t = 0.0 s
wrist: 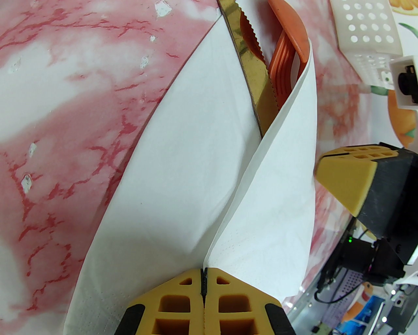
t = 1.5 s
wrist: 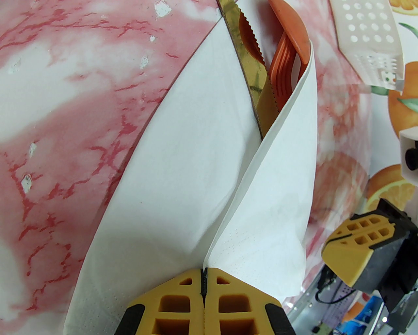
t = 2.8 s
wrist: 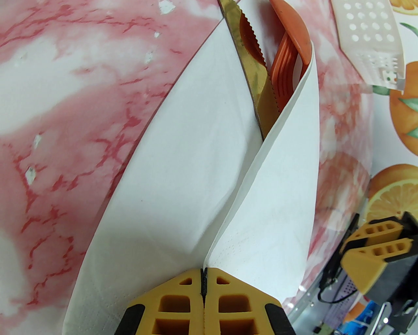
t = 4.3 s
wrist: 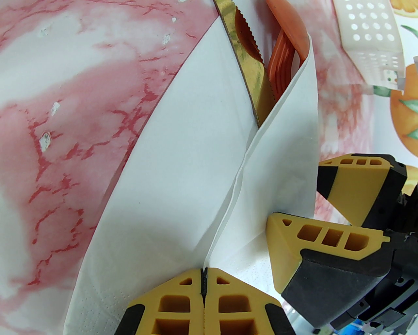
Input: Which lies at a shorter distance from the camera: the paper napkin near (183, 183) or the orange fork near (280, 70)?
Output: the paper napkin
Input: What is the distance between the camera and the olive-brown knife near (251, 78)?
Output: 9.1 cm
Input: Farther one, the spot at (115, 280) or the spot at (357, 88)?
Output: the spot at (357, 88)
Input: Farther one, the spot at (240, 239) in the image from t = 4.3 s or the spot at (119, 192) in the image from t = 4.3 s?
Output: the spot at (240, 239) in the image from t = 4.3 s
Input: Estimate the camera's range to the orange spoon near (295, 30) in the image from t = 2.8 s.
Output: 8.7 cm
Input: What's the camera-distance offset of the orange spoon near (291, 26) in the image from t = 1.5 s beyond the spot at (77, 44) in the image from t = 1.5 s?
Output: 4.0 cm
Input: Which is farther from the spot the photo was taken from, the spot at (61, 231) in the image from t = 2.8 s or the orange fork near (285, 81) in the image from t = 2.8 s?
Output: the orange fork near (285, 81) in the image from t = 2.8 s
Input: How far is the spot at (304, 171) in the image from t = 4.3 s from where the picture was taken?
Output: 11.0 cm
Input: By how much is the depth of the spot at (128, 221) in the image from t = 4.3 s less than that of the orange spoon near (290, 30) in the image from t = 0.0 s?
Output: 2.1 cm
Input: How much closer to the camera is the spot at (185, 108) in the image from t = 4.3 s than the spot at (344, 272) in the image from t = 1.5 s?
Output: 4.8 cm
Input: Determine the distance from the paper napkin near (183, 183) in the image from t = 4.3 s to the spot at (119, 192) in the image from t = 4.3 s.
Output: 2.3 cm
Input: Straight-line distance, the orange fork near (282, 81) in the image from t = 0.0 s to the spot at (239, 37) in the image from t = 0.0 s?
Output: 3.6 cm
